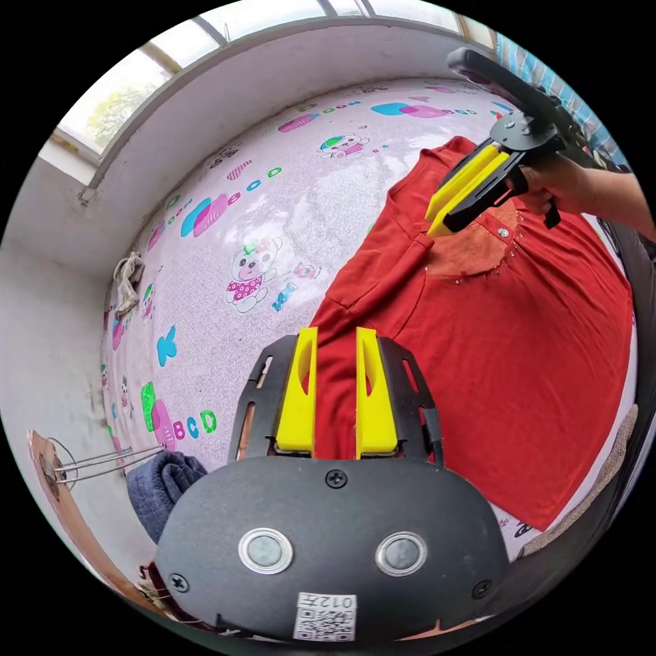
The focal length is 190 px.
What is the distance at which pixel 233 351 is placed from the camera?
10.05 inches

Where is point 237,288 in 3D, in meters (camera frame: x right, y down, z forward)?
(-0.145, -0.072, 0.275)

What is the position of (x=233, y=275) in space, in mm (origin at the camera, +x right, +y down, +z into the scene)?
(-159, -95, 284)

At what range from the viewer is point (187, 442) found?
262 mm

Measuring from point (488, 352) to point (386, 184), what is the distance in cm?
27.1

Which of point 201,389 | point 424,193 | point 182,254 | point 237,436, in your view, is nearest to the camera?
point 237,436

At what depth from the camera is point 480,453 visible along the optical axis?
0.142m

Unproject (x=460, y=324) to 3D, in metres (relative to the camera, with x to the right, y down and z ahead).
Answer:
(0.135, -0.010, 0.174)

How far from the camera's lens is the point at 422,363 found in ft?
0.587

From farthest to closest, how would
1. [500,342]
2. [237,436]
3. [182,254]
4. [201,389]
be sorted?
[182,254] → [201,389] → [500,342] → [237,436]

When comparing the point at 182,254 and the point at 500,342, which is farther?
the point at 182,254

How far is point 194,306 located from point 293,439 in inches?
13.85

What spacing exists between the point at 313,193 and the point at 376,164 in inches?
4.87

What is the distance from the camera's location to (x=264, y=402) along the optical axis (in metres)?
0.075

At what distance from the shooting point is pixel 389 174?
23.8 centimetres

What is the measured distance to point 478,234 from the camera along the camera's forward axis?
0.580 feet

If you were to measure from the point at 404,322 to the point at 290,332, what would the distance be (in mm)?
133

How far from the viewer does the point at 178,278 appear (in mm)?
347

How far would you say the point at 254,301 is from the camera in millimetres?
259

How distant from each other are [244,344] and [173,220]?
60.1 cm

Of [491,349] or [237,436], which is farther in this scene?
[491,349]

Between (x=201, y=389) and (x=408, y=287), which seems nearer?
(x=408, y=287)

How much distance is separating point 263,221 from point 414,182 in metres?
0.255
